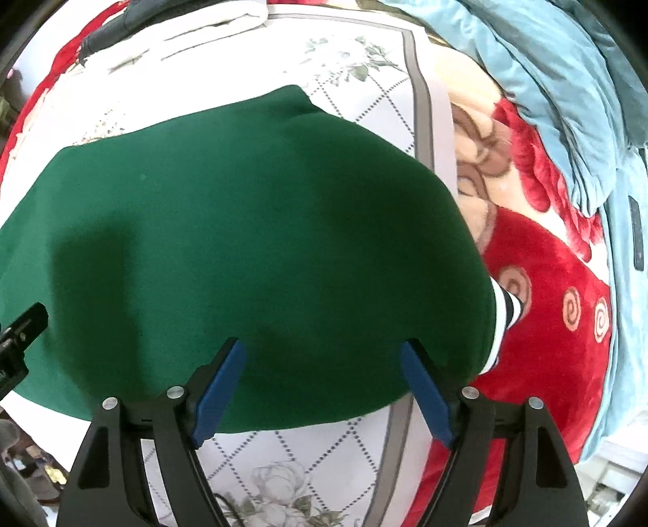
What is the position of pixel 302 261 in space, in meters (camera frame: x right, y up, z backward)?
(-0.015, 0.010, -0.153)

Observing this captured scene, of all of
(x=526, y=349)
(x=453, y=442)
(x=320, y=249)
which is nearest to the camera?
(x=453, y=442)

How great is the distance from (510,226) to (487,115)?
17.8 centimetres

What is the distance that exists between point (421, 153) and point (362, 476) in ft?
1.109

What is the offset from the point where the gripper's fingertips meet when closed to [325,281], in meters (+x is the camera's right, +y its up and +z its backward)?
(-0.001, 0.034, -0.022)

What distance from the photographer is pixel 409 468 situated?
19.0 cm

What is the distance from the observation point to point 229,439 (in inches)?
7.25

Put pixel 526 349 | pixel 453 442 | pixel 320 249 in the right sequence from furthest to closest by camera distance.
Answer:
pixel 526 349, pixel 320 249, pixel 453 442

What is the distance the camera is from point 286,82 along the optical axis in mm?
221

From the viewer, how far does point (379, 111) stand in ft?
0.749

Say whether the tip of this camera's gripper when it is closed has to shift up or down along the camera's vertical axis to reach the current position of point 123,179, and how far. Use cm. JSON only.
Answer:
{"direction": "up", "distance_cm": 12.5}

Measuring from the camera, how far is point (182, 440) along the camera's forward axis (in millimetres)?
50

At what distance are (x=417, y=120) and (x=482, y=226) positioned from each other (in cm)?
14.1

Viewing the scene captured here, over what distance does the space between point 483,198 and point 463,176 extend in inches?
1.35

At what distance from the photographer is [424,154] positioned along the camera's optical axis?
228 mm

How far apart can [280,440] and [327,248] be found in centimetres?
17.5

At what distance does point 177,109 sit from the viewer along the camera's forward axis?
210mm

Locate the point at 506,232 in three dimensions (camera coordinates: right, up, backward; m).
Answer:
(0.209, 0.053, -0.231)

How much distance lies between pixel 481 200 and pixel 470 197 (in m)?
0.016

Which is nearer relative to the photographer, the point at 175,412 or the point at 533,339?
the point at 175,412

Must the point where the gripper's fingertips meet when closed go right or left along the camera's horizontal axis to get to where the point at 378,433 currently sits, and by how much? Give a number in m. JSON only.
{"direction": "right", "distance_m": 0.047}

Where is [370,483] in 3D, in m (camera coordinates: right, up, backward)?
(0.044, -0.207, -0.184)

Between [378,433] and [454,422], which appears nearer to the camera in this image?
[454,422]

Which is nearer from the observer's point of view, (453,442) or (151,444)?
(453,442)

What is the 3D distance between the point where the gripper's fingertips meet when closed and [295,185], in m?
0.108

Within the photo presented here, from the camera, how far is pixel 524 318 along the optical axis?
224 mm

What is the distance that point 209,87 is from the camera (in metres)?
0.215
